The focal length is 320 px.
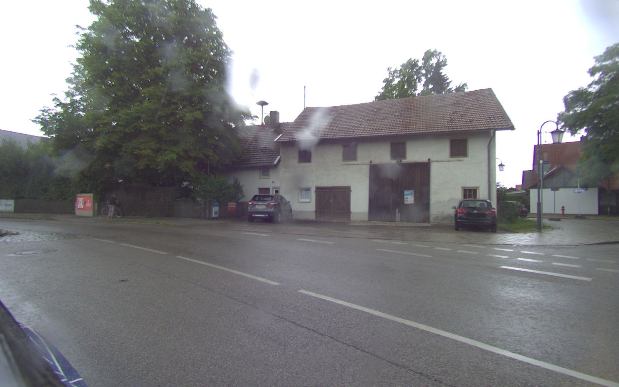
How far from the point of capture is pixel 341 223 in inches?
772

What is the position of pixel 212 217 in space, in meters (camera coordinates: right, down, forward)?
(-5.41, 1.46, 18.94)

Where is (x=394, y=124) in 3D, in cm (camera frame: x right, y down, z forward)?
(579, -427, 2069)

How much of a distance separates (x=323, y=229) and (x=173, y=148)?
377 inches

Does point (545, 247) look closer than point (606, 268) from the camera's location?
No

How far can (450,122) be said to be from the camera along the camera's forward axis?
1903 centimetres

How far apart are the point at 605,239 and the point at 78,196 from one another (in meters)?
29.4

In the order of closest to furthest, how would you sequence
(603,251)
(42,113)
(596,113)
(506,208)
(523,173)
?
(603,251)
(42,113)
(506,208)
(596,113)
(523,173)

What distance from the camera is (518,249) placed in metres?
8.85

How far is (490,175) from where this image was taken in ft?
59.0

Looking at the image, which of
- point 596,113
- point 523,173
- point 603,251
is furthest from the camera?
point 523,173

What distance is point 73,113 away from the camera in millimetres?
20708

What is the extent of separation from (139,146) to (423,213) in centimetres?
1662

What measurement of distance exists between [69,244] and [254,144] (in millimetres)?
17124

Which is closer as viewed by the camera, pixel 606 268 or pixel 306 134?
pixel 606 268

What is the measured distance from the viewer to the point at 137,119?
18416mm

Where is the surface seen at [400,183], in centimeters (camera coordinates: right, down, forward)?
(589, -57, 1969)

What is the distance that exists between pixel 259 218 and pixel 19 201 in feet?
74.0

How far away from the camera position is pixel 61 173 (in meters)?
20.3

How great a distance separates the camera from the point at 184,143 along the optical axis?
715 inches

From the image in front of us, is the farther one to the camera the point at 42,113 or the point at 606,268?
the point at 42,113

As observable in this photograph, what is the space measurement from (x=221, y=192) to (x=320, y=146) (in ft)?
23.5

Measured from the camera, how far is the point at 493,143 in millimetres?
18078
